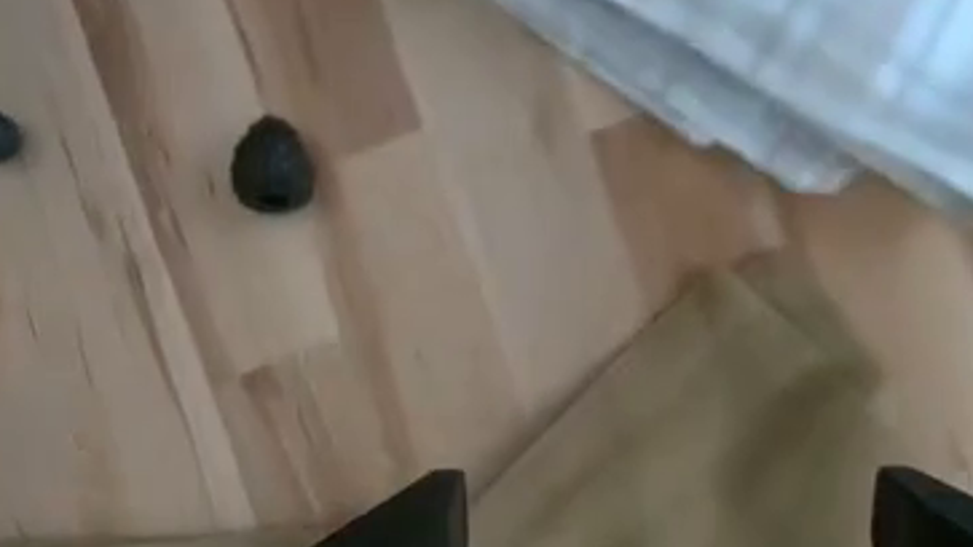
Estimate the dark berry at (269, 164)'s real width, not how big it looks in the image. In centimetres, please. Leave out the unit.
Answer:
2.2
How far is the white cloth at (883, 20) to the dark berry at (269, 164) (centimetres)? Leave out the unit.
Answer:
17.0
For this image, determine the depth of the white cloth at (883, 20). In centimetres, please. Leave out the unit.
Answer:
22.7
